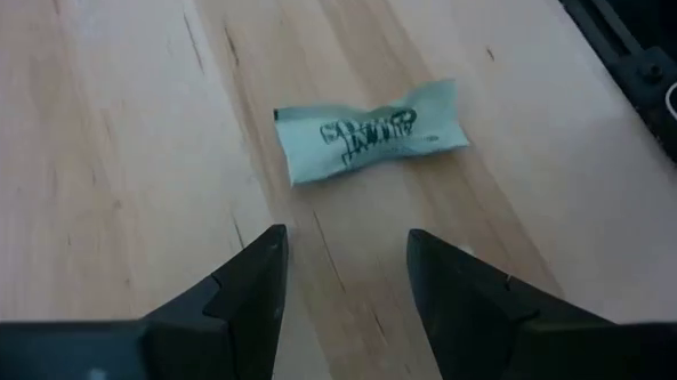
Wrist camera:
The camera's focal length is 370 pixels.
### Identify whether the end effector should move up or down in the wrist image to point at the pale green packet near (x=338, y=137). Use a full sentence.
For pointing at the pale green packet, the required shift in the wrist image is up.

